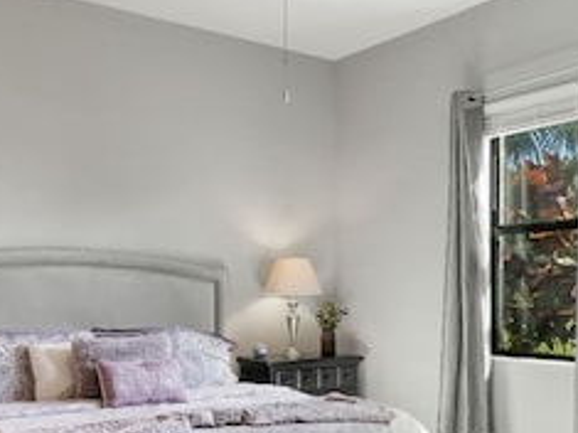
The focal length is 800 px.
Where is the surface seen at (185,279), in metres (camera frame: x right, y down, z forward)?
(-0.64, 0.42, 5.24)

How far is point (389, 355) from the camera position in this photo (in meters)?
5.31

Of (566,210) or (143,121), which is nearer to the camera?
(566,210)

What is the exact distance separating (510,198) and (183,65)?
2.30 m

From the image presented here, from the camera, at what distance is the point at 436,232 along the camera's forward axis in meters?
4.99

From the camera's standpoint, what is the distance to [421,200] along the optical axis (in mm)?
5136

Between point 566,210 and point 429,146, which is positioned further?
point 429,146

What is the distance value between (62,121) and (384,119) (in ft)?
6.72

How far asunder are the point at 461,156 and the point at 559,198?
0.65 m

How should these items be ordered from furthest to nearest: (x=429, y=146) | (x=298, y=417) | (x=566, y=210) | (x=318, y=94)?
(x=318, y=94)
(x=429, y=146)
(x=566, y=210)
(x=298, y=417)

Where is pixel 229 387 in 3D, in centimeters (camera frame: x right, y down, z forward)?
(-31, 95, 443)

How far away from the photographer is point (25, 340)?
4.36 metres

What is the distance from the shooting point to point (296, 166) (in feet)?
19.2

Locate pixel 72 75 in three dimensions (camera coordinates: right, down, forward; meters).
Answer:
(-1.25, -0.82, 5.06)

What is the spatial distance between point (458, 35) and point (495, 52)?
357 millimetres

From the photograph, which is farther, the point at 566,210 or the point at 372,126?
the point at 372,126

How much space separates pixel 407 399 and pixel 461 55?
2.23 m

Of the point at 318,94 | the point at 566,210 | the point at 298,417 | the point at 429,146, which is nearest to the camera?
the point at 298,417

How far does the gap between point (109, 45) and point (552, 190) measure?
282 centimetres

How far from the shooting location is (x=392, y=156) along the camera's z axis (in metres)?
5.42

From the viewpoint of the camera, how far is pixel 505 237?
4658 millimetres

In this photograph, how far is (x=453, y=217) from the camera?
15.4ft

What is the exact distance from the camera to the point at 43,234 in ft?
16.0
